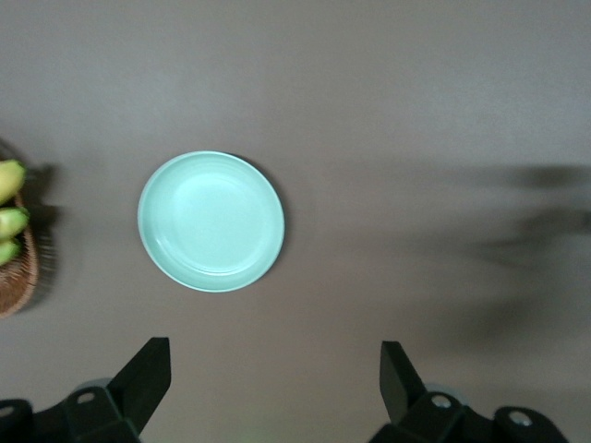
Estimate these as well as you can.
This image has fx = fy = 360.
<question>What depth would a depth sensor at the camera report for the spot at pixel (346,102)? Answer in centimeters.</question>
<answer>about 47.2 centimetres</answer>
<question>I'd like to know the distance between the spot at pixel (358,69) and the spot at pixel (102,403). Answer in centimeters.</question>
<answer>about 46.0 centimetres</answer>
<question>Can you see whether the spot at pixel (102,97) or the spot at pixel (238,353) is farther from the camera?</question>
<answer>the spot at pixel (238,353)</answer>
